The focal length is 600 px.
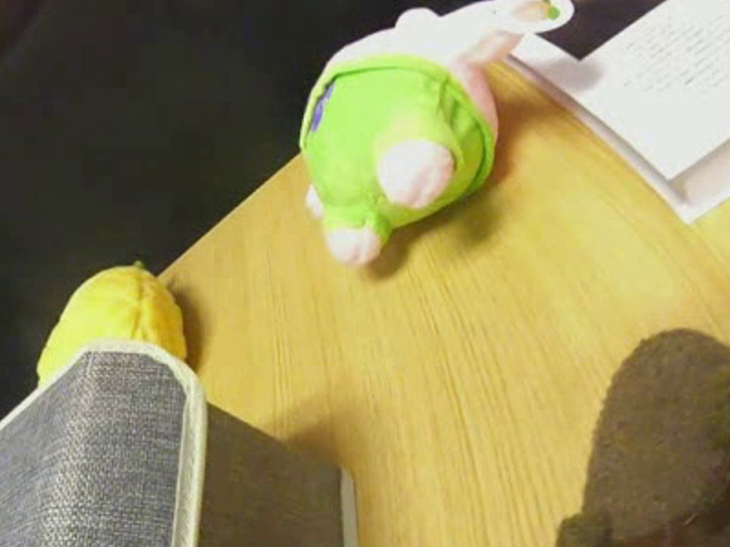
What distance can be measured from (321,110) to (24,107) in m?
0.442

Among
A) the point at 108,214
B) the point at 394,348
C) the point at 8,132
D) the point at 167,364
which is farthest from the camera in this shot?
the point at 108,214

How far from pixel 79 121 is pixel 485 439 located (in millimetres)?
597

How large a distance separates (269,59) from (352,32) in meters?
0.100

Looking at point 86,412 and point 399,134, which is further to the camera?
point 399,134

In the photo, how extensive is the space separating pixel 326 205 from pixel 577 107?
19.7 cm

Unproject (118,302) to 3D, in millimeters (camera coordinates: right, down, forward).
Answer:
(-211, 27, 483)

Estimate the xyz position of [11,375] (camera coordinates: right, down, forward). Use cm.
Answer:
(-64.2, 20.9, 94.5)

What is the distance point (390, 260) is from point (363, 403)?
0.410 feet

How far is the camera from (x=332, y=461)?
0.357 m

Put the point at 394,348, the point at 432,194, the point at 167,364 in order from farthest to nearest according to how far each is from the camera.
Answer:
the point at 394,348
the point at 432,194
the point at 167,364

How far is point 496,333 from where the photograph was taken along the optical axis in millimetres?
339

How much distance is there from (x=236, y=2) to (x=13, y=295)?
60.6cm

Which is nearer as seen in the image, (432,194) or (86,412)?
(86,412)

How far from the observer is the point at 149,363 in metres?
0.242

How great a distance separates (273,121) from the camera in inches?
26.92

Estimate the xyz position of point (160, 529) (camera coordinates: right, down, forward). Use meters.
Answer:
(-0.069, 0.107, 0.190)

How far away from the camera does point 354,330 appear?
0.423 metres

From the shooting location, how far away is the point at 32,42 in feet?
1.815

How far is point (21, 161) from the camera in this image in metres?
0.654

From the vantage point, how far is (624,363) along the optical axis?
0.272 meters

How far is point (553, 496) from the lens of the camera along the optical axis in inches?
9.97

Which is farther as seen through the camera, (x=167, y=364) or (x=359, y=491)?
(x=359, y=491)
